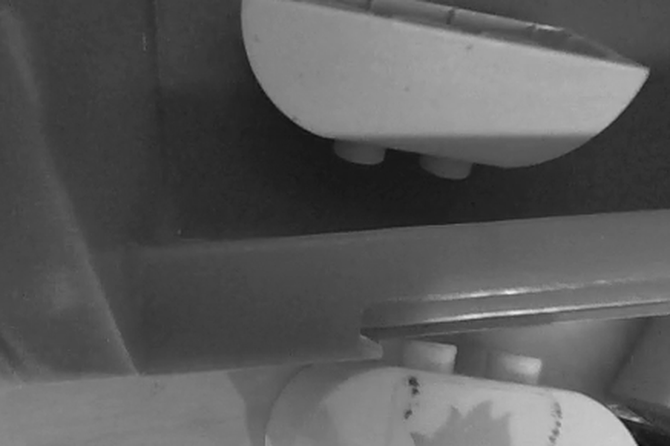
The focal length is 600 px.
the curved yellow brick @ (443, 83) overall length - 59 mm
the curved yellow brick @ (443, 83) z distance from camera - 93 mm
